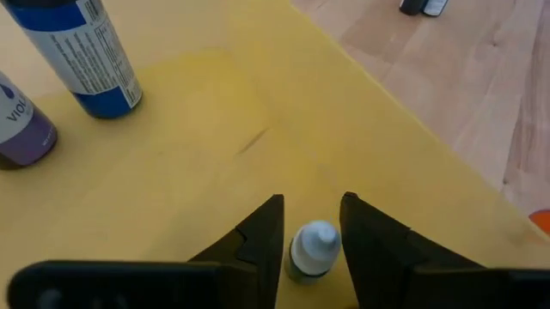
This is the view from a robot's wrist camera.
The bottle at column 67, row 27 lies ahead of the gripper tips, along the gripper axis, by 3 cm.
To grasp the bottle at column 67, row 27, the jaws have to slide left.
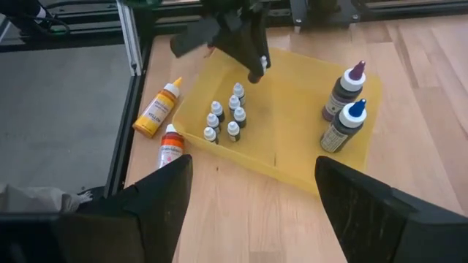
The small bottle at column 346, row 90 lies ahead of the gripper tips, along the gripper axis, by 21 cm.
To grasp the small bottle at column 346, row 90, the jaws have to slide right.
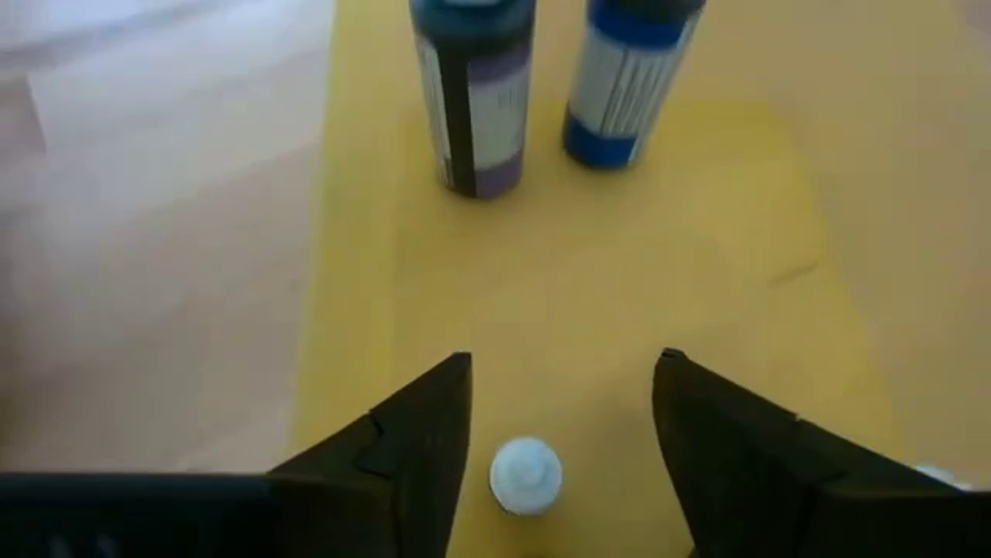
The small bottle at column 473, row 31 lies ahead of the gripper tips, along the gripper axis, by 4 cm.
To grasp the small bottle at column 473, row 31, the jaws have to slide left.
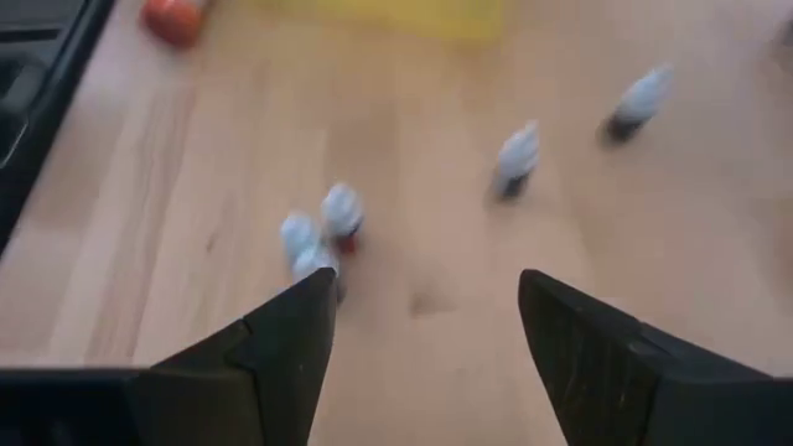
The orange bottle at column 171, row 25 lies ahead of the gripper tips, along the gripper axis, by 22 cm.
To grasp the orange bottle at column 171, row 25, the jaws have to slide left.
